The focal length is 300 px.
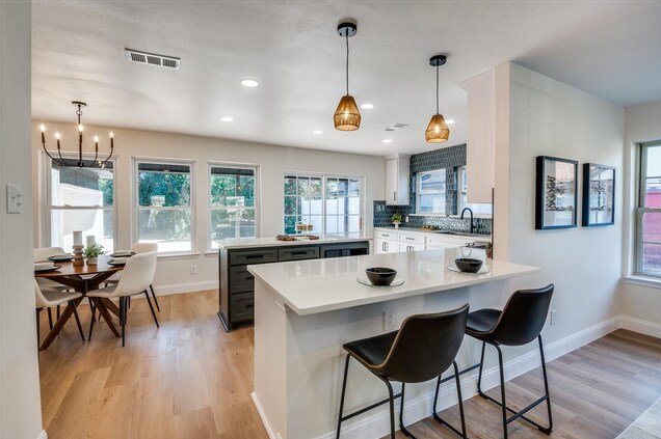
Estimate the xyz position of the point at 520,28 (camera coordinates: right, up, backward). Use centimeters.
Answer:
(115, 116, -185)

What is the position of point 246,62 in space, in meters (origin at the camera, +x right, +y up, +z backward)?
(-0.63, 1.19, -2.31)

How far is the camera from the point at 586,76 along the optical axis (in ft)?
8.27

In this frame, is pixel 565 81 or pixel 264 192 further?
pixel 264 192

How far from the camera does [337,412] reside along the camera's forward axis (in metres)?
1.66

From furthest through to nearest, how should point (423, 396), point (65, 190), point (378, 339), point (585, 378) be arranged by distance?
point (65, 190)
point (585, 378)
point (423, 396)
point (378, 339)

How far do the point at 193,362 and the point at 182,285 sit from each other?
2357 mm

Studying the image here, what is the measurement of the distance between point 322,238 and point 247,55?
231 cm

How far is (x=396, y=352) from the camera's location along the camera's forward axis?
1.27 metres

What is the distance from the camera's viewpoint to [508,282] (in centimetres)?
235

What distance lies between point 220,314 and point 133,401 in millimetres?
1515

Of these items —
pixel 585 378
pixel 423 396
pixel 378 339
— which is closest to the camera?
pixel 378 339

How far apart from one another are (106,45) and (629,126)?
16.1 feet

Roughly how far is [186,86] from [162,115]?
1.11 metres

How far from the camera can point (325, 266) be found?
2.07 m

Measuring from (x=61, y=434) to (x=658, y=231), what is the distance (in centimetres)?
543

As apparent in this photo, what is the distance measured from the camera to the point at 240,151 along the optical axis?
5042 mm

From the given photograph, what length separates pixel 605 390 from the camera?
225cm

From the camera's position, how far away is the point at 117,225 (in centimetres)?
432

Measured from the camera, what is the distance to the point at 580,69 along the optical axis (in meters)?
2.39

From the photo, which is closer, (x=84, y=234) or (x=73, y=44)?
(x=73, y=44)

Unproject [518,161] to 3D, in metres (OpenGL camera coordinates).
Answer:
(1.44, 0.45, -2.34)

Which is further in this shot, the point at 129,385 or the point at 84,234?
the point at 84,234
